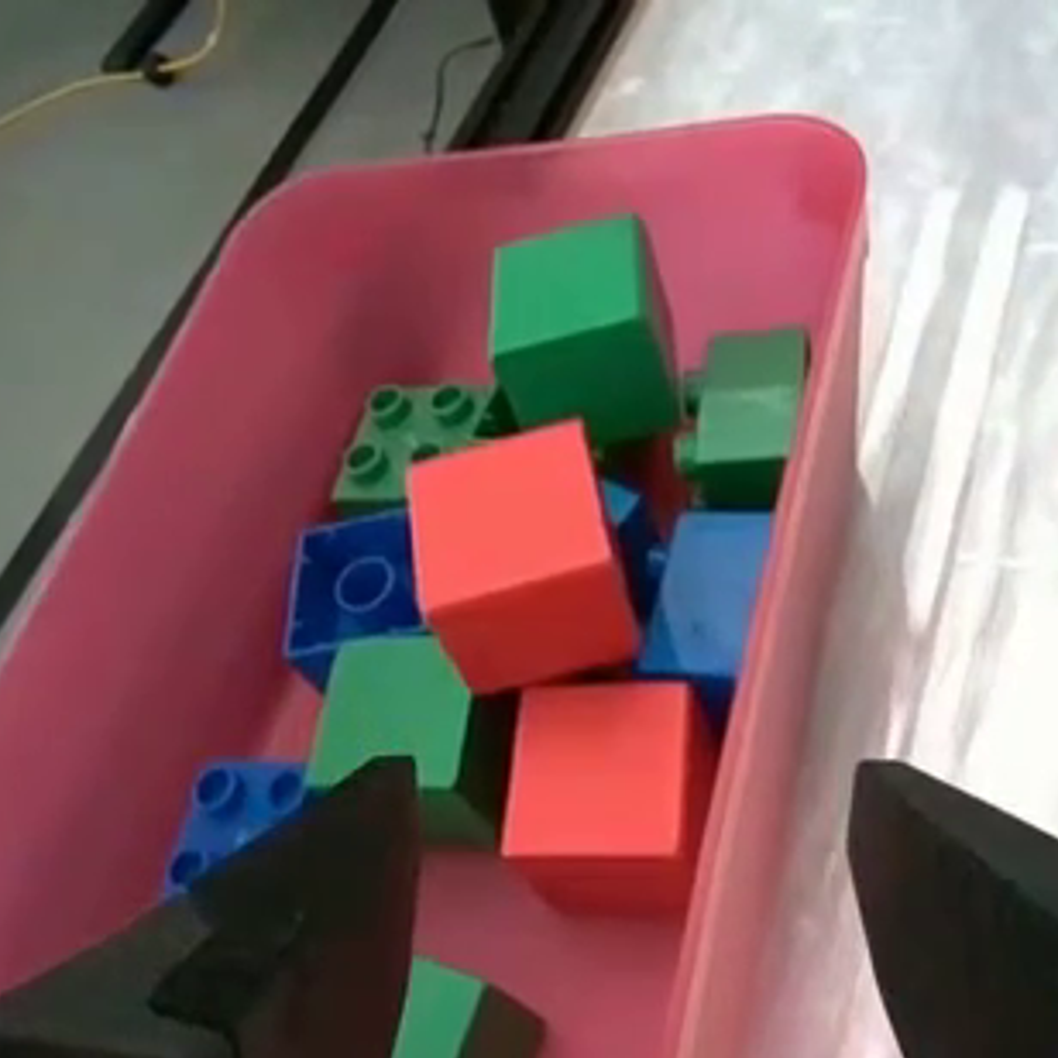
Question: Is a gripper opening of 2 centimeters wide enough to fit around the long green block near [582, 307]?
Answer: Nope.

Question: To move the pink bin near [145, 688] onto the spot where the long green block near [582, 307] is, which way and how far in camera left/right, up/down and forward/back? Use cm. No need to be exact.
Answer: 8 centimeters right / 7 centimeters up / 1 centimeter back.

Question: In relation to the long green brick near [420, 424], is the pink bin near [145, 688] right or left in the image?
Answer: Left.

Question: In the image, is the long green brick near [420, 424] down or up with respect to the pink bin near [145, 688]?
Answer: Up.

